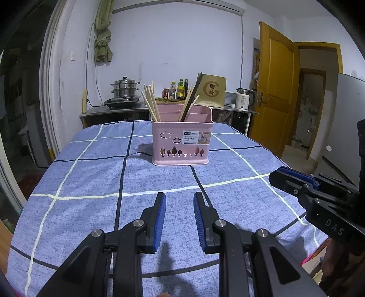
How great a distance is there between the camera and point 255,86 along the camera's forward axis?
60.99 inches

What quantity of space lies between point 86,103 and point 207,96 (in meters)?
1.195

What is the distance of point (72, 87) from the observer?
0.822 metres

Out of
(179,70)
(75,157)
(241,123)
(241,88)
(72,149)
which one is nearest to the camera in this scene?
(75,157)

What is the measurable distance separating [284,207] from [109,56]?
1946mm

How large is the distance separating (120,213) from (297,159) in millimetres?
3091

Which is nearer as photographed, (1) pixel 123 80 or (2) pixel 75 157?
(2) pixel 75 157

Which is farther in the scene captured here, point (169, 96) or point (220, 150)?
point (169, 96)

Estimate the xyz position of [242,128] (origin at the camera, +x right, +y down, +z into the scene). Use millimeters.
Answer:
(739, -382, 1532)

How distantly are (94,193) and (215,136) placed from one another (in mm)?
473

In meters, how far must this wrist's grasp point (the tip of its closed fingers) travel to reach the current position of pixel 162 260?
0.101

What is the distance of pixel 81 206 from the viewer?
0.663 feet

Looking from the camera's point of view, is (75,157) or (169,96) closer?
(75,157)

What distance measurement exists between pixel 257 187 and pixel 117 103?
4.167 feet

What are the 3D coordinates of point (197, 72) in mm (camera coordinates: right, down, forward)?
(208, -1068, 1460)

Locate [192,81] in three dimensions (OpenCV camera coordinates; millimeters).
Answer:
(138, -943, 1516)

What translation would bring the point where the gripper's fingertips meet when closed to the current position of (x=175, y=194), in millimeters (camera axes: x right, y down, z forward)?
(-11, 31, 130)

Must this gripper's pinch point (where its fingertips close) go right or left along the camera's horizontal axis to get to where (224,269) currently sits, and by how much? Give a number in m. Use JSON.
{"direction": "right", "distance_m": 0.019}

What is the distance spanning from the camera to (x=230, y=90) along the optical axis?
5.280 feet

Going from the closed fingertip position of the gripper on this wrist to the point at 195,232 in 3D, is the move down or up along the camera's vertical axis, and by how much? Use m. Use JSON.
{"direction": "down", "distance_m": 0.075}

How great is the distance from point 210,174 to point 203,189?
5.7 centimetres

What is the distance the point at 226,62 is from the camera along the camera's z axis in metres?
1.414

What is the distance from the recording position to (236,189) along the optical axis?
0.278 m

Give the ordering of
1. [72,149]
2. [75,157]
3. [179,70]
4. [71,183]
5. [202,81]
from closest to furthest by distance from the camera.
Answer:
[71,183] → [75,157] → [72,149] → [202,81] → [179,70]

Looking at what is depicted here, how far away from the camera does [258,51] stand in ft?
4.300

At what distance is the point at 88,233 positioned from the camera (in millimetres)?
160

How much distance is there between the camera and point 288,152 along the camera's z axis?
7.564 ft
